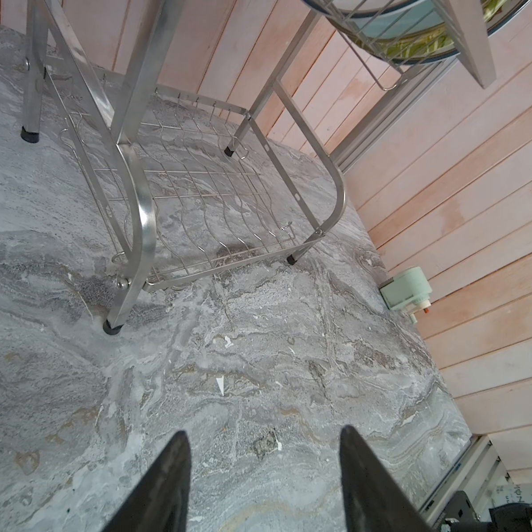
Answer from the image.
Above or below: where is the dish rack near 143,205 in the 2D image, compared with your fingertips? above
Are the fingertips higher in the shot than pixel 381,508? yes
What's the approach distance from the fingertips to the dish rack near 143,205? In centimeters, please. 14 cm
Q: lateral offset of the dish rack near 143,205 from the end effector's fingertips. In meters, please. 0.08 m left
